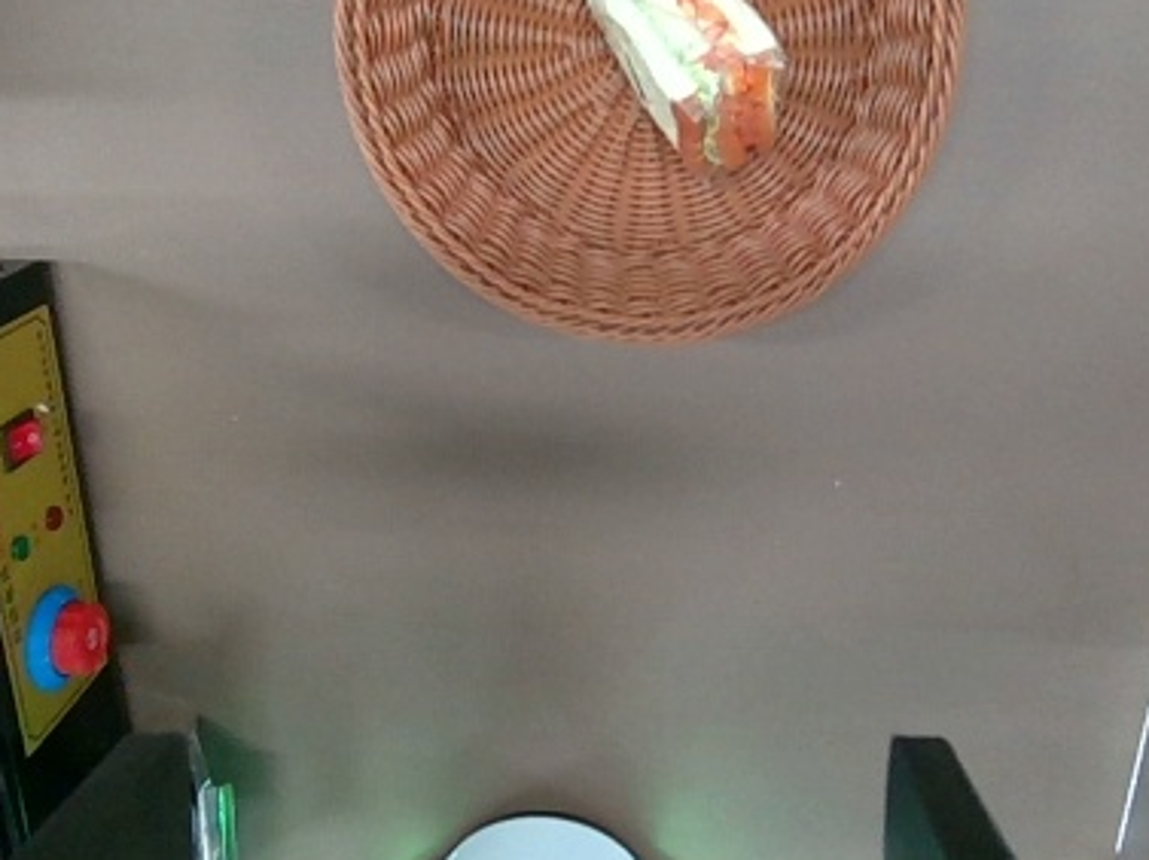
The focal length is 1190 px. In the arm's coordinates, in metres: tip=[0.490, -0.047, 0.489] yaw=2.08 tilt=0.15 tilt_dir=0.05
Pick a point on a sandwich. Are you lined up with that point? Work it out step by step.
Sandwich: pixel (699, 53)
Spot straight below the gripper: (667, 204)
Offset right in the image ~ 0.018 m
Offset up in the image ~ 0.081 m
Image right, in the arm's axes = (cos(yaw), sin(yaw)) = (cos(2.08), sin(2.08)) = (-0.487, 0.873)
Image up, in the arm's axes = (-sin(yaw), cos(yaw)) = (-0.873, -0.487)
Move = offset right * image right + offset up * image up = 0.018 * (-0.487, 0.873) + 0.081 * (-0.873, -0.487) = (-0.079, -0.024) m
Goal = tip + move = (0.490, -0.047) + (-0.079, -0.024) = (0.411, -0.071) m
Distance to move = sqrt((-0.079)**2 + (-0.024)**2) = 0.083 m
Lined up (within 0.02 m)? 0.083 >= 0.02, so no
